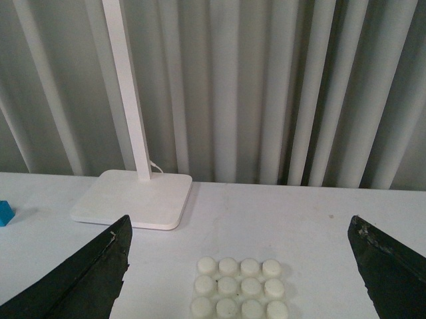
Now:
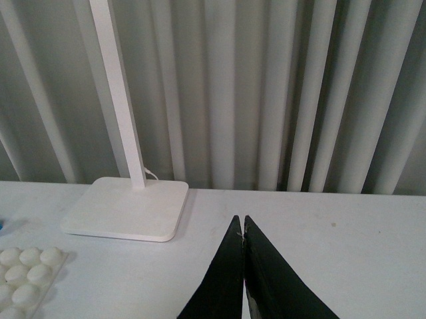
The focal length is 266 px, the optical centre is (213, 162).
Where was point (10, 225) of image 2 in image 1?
[21, 213]
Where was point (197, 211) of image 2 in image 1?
[200, 202]
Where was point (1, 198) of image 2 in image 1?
[13, 189]
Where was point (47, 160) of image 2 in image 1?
[56, 154]
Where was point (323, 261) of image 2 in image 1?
[321, 250]
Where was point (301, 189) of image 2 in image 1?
[301, 183]
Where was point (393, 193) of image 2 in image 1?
[389, 187]
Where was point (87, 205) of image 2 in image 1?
[95, 196]
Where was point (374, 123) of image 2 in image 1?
[371, 120]
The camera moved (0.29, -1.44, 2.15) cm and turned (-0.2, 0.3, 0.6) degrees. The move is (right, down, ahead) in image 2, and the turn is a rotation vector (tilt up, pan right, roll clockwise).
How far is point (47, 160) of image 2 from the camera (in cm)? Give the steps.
Same point in image 1: (56, 154)
Lens distortion: small
Corrected for the turn = (56, 154) rotated by (0.2, -0.3, -0.6) degrees = (54, 155)
Parallax in x = 54 - 47 = 7 px, too small to triangulate
Estimated depth ≈ 63.3 cm
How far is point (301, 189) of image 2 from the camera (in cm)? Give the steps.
Same point in image 1: (301, 183)
Lens distortion: small
Corrected for the turn = (301, 183) rotated by (0.2, -0.3, -0.6) degrees = (300, 181)
Parallax in y = 181 - 189 = -8 px, too small to triangulate
Estimated depth ≈ 58.4 cm
